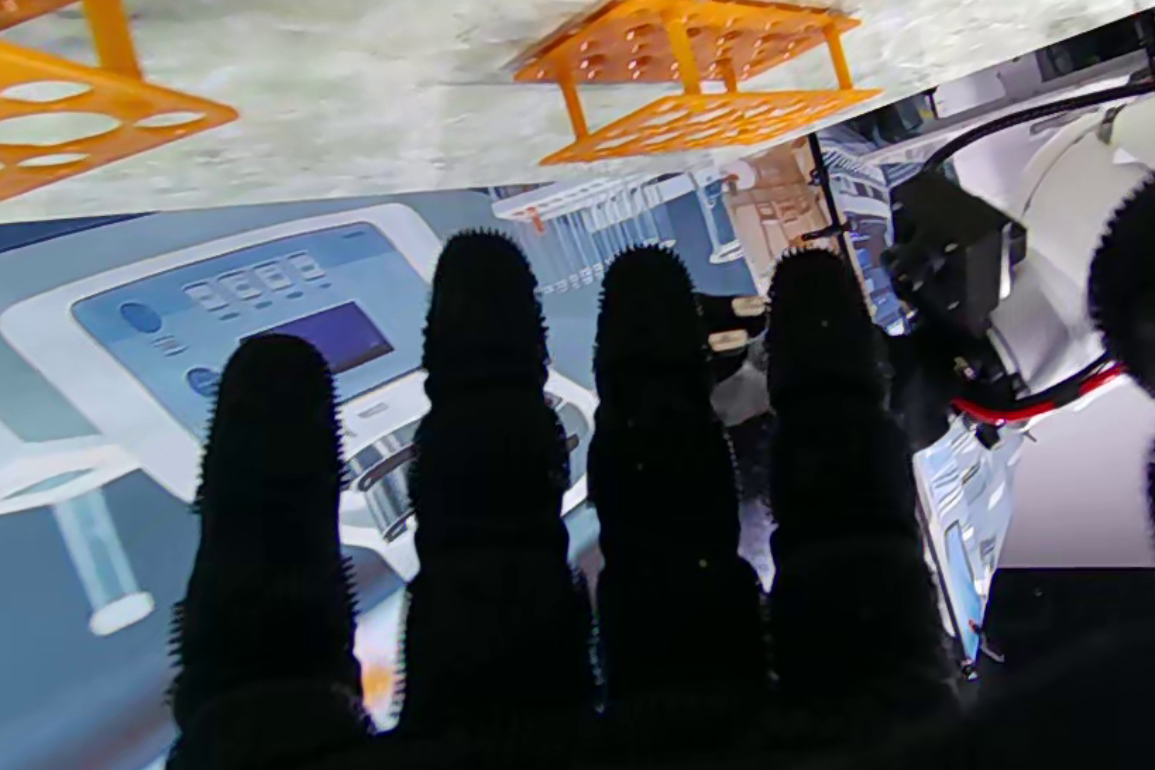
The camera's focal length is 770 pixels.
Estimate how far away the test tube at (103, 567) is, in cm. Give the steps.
True size ≈ 9.9 cm
Edges: (76, 495), (126, 627)
Size in pixels = √((126 − 76)² + (627 − 495)²) = 141 px
Distance from the camera = focal length × true size / size in pixels = 770 × 9.9 / 141 = 54.1 cm
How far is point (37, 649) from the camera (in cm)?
49.5
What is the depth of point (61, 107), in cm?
17.6
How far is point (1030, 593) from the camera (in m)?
4.094
